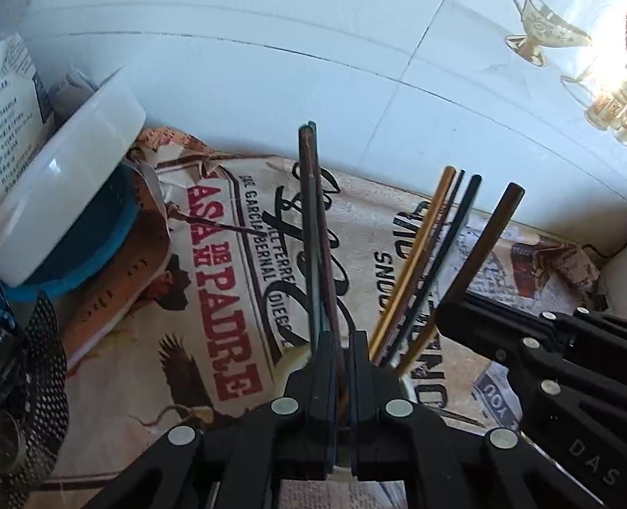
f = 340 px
Compare the depth of the spot at pixel (331, 340) and the spot at pixel (392, 126). Which is farther?
Answer: The spot at pixel (392, 126).
Given the spot at pixel (477, 27) and the spot at pixel (175, 265), return the one farther from the camera.
Answer: The spot at pixel (175, 265).
what is distance of the spot at pixel (504, 26) to the camera
Answer: Approximately 8.1 in.
Which is farther out, the spot at pixel (329, 56) or the spot at pixel (531, 287)?
Answer: The spot at pixel (531, 287).
What distance is there between the spot at pixel (175, 265) and the spot at pixel (531, 287)?
Answer: Approximately 18.5 in.
Could you work out the distance between the spot at pixel (329, 56) and the spot at pixel (477, 27)?
Answer: Approximately 5.3 in.
Not the pixel distance, the real one: how far is the spot at pixel (331, 340) from the spot at pixel (504, 26)?
Answer: Approximately 11.6 in.
